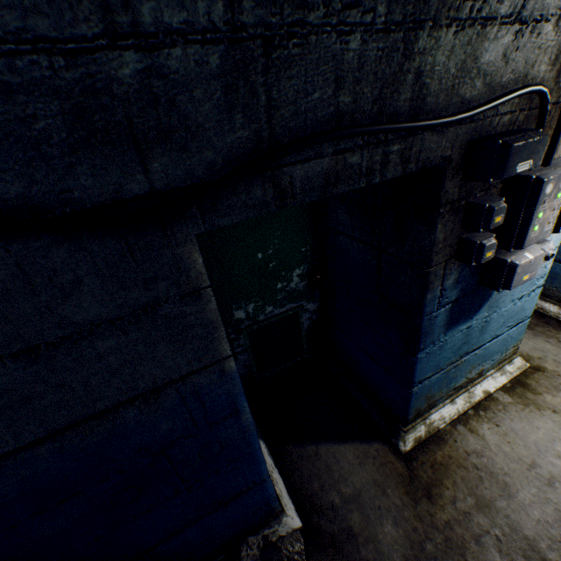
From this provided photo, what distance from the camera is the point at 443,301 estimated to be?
5.55 ft

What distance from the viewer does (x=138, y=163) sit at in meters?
0.71

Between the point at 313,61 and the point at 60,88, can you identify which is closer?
the point at 60,88

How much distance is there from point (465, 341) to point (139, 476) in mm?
2178

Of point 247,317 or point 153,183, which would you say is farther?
point 247,317

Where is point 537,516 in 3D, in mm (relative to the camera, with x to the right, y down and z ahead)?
(1634, 1500, 1781)

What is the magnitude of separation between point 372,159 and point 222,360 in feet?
3.19

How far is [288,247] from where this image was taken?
2297 mm

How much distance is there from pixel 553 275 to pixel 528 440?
1942 millimetres

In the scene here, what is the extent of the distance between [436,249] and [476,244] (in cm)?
19

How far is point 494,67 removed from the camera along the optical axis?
42.1 inches

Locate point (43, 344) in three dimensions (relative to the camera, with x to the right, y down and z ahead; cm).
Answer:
(-69, 19, 82)

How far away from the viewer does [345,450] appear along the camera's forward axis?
2.28 m

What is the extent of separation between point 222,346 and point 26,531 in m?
1.00

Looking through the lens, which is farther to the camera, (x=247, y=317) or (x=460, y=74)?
(x=247, y=317)

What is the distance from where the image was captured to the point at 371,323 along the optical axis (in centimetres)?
212

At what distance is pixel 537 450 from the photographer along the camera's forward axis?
2090mm

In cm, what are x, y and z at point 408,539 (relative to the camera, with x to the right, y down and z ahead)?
(81, 164, 177)

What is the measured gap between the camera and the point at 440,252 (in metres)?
1.48

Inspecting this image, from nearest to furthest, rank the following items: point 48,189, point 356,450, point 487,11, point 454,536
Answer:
point 48,189 → point 487,11 → point 454,536 → point 356,450

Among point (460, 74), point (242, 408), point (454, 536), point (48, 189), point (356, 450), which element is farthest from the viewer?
point (356, 450)

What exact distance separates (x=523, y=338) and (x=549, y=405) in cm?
83

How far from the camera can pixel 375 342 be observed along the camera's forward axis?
216 centimetres
